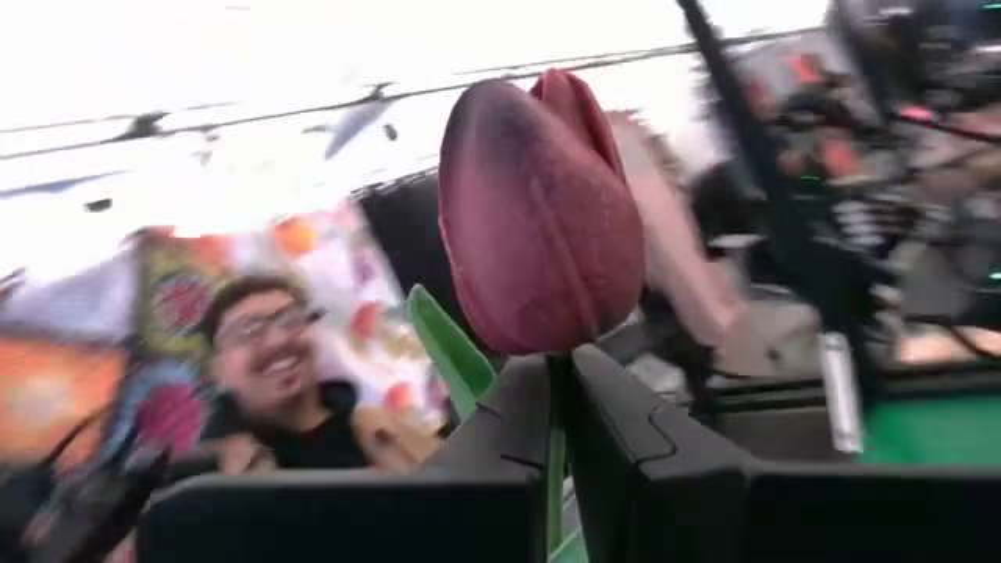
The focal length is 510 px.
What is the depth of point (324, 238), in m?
2.031
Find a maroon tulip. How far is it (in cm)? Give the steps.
Location: (538, 211)
Endpoints: (505, 82), (571, 348)
Span in pixels = sqrt((571 - 505)^2 + (348 - 82)^2) = 274 px
True span: about 5.0 cm
Depth = focal length * true span / span in pixels = 510 * 5.0 / 274 = 9.3 cm
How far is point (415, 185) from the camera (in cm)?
245.0
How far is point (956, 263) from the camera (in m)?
0.368
